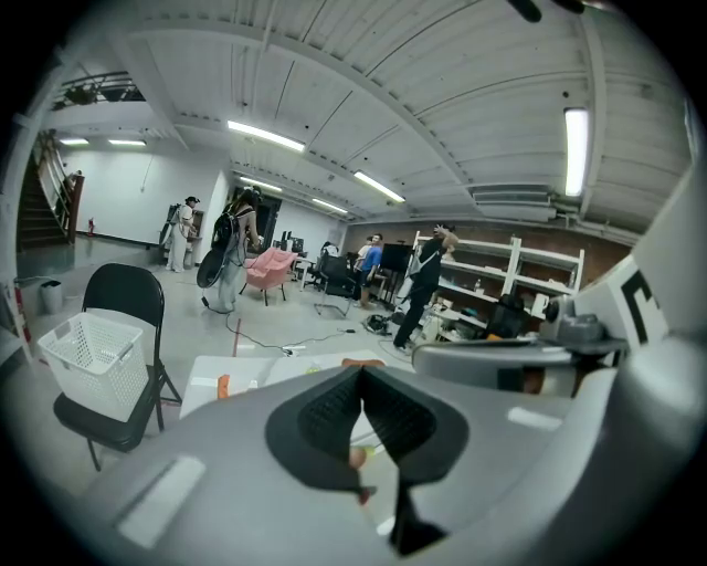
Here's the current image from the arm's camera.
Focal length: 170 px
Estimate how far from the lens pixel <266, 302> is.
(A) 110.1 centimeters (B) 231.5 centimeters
B
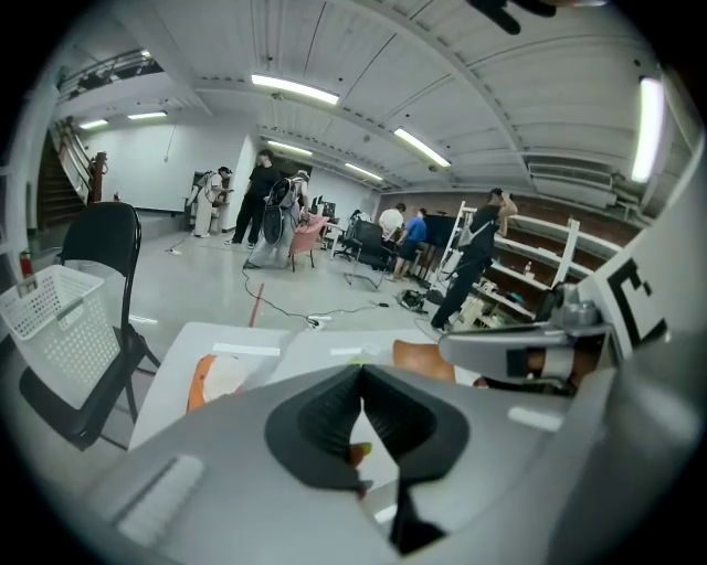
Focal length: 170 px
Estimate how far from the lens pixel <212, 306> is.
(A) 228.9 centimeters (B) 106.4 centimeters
B
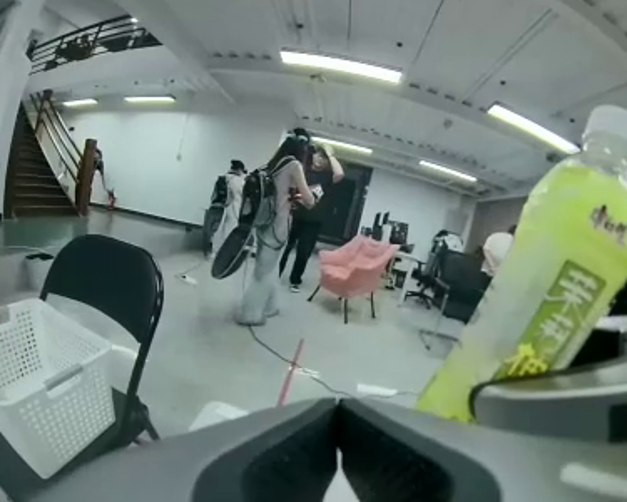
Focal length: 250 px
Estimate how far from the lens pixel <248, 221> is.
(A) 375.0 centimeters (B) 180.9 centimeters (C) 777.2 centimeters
B
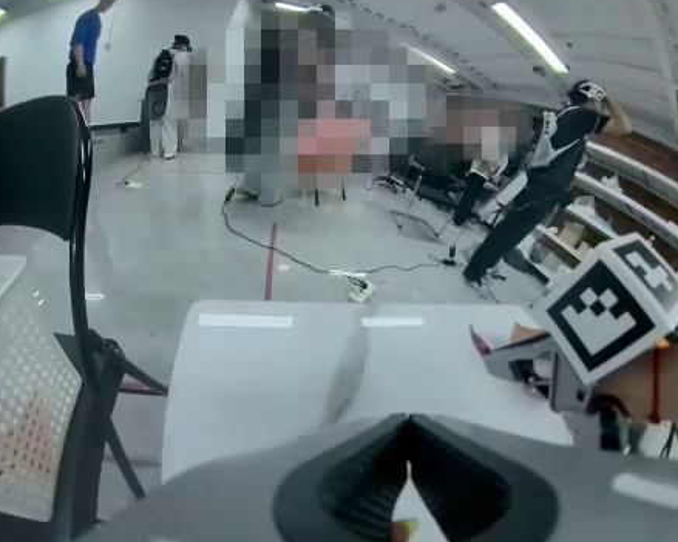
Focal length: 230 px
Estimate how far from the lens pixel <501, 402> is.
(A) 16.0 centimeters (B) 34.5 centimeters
B
